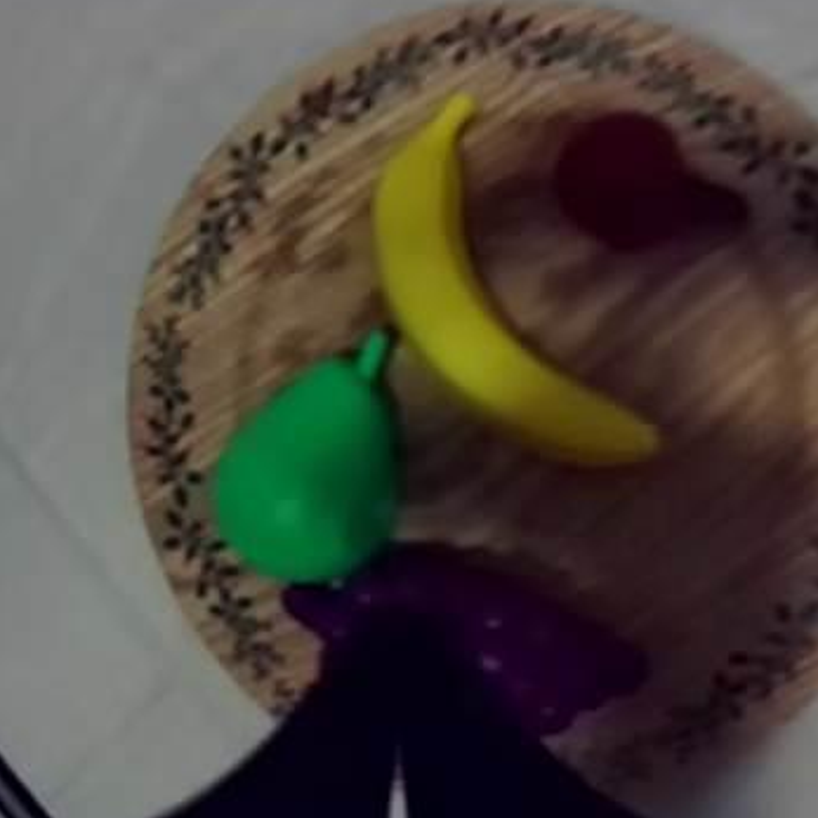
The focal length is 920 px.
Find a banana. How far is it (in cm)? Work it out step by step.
Position in the image: (519, 394)
Edges: (401, 149), (574, 463)
Apparent size = sqrt((574 - 401)^2 + (463 - 149)^2) = 359 px
Physical size ≈ 12.9 cm
Distance from the camera = focal length * physical size / apparent size = 920 * 12.9 / 359 = 33.1 cm
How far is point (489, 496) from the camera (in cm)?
33.7
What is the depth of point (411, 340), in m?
0.316
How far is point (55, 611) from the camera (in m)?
0.387
